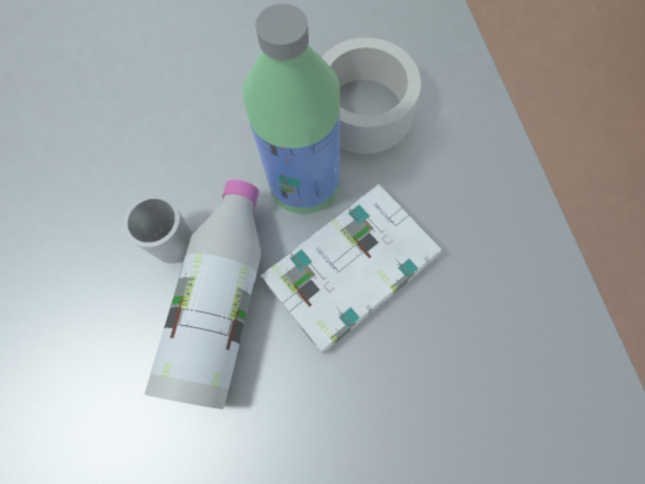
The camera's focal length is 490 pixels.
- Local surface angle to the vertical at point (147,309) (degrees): 90
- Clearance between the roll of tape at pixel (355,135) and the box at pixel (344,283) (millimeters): 43
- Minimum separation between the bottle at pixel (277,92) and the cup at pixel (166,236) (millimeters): 78
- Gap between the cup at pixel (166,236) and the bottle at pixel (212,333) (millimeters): 6
